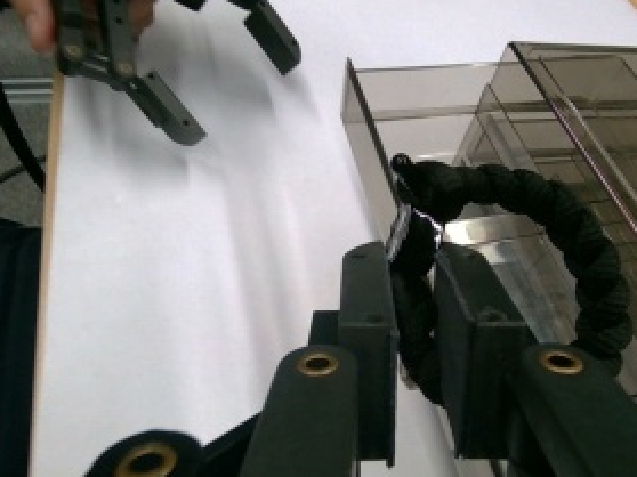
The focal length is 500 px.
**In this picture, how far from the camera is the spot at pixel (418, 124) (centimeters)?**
Estimated at 23.3 centimeters.

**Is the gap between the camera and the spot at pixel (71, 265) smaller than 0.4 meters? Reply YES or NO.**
YES

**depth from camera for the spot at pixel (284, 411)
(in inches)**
I'd estimate 2.4 inches.

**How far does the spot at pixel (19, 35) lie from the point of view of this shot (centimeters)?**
It's 128.6 centimeters away.

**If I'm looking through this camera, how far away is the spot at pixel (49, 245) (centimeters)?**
Close to 24.7 centimeters.

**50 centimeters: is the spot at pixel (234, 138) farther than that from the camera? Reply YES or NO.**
NO

